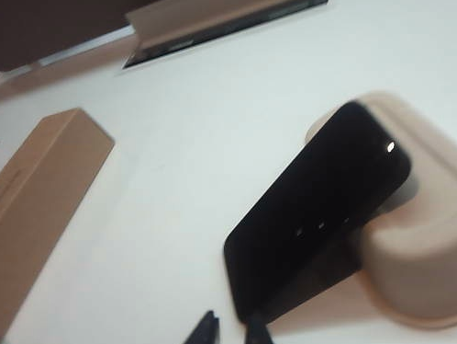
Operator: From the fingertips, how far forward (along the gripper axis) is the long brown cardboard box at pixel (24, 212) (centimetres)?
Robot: Approximately 27.3 centimetres.
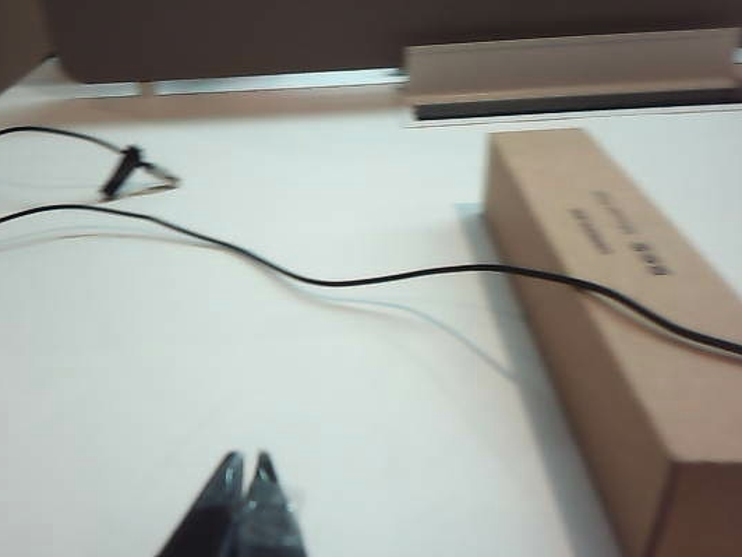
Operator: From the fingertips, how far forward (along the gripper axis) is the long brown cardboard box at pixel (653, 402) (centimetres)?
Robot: Approximately 10.0 centimetres.
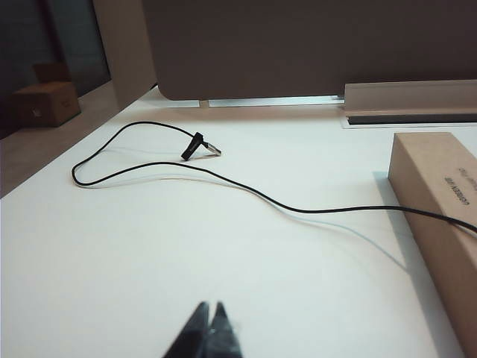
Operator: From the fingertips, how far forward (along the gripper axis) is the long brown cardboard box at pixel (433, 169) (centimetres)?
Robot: Approximately 23.9 centimetres.
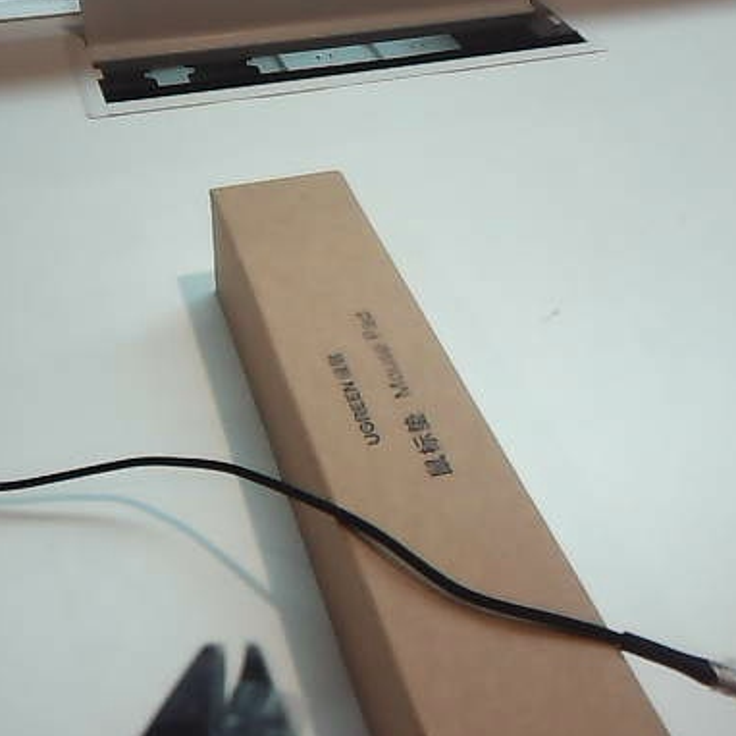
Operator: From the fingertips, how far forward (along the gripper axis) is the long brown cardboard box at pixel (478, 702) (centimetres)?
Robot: Approximately 9.8 centimetres.
